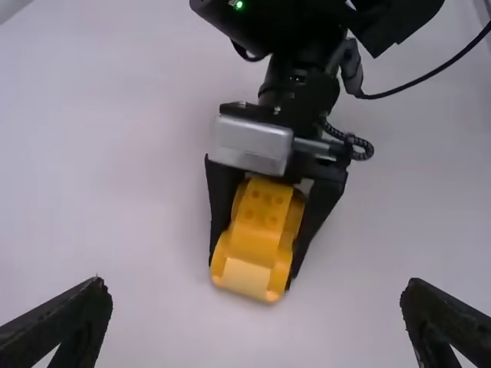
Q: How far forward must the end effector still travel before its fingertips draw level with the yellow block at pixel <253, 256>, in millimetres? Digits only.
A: 97
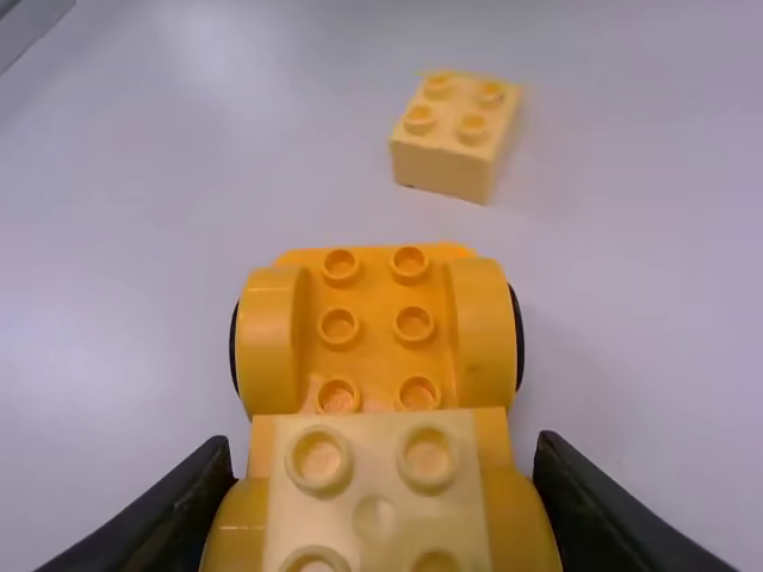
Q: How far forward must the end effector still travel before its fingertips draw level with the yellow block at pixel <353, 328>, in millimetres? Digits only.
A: 14
